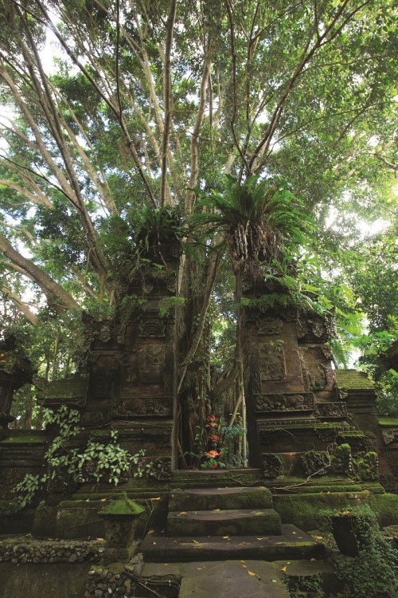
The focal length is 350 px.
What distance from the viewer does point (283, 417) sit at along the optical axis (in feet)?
15.3

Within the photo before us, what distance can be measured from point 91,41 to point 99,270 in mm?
4727

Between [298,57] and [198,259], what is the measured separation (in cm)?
512

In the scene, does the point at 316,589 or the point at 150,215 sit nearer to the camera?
the point at 316,589

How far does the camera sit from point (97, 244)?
6.88 m

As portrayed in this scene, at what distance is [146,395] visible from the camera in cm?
477

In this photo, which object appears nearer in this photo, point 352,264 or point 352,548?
point 352,548

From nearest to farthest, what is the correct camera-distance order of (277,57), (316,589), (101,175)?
(316,589), (277,57), (101,175)

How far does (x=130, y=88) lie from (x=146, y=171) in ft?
8.03

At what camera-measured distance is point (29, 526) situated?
4352mm

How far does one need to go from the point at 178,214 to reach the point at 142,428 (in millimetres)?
3408

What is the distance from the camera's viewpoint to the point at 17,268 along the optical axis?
10.8 metres

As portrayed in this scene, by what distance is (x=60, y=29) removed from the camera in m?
9.15

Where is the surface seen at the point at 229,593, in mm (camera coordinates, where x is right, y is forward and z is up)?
(205, 2344, -1963)

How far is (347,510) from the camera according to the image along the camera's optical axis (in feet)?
10.3

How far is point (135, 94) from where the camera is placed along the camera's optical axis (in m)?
10.2

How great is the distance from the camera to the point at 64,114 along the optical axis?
10812 millimetres

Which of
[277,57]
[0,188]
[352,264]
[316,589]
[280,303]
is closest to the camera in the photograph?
[316,589]

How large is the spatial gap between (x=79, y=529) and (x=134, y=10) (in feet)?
29.2

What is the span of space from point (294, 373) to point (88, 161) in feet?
28.5

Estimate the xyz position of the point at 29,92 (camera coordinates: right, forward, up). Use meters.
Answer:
(-4.08, 8.42, 4.95)

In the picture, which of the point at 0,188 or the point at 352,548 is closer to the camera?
the point at 352,548

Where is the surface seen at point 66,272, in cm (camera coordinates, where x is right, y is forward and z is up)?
(-391, 1035, 79)
